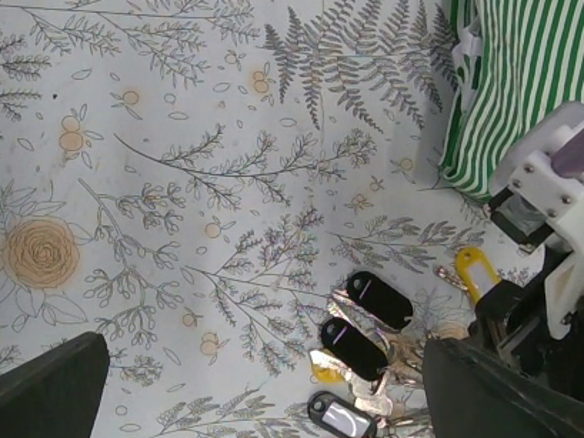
**Question:** If the camera pans left, does the striped cloth at [553, 32] leave the frame earlier or later than whatever is at the centre right now?
**Answer:** Earlier.

**Question:** If a grasp were aimed at the exact centre of this view, on which side of the gripper would the striped cloth at [553, 32] be, right or left?
**Answer:** Right.

**Question:** Sweeping your eyes across from the left edge, would the black-tagged key at [381, 300] be seen after or before the midpoint?
**Answer:** After.

**Question:** Imagine wiping the image blank with a sideways stroke beginning at the left border. Does the black-tagged key at [381, 300] vanish ahead of the centre point?
**Answer:** No.

